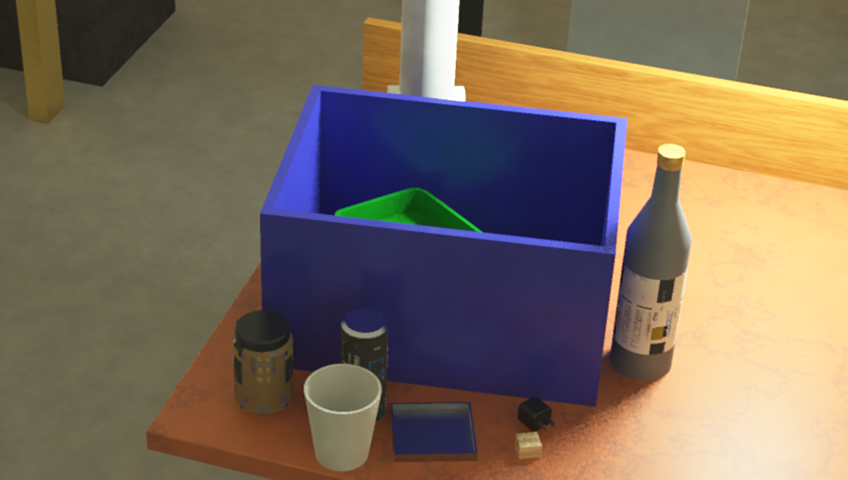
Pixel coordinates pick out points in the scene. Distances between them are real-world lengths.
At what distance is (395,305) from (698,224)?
56.0 cm

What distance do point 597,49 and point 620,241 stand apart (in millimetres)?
1471

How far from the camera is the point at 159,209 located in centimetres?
359.7

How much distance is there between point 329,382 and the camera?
1820 mm

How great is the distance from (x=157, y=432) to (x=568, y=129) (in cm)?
63.2

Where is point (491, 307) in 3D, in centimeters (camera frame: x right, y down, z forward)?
(7.7, 7.7, 186.0)

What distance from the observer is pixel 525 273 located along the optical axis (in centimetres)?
182.7

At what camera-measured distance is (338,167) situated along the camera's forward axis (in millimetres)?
2128

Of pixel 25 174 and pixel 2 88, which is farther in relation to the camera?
pixel 2 88

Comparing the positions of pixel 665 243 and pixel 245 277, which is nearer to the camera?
pixel 665 243

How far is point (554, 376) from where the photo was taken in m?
1.903

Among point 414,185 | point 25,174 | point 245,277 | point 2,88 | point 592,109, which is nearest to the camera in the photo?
point 414,185

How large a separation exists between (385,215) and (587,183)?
262mm

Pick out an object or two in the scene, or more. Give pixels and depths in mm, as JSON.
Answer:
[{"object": "block", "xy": [528, 445], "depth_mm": 1832}, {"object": "cup", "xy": [342, 430], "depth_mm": 1766}]

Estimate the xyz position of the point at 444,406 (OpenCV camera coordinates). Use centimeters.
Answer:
(2.4, 19.4, 189.9)

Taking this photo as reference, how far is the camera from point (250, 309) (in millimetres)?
2048

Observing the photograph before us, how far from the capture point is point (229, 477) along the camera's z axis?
2.906 meters

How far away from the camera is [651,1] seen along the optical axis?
350.9 cm
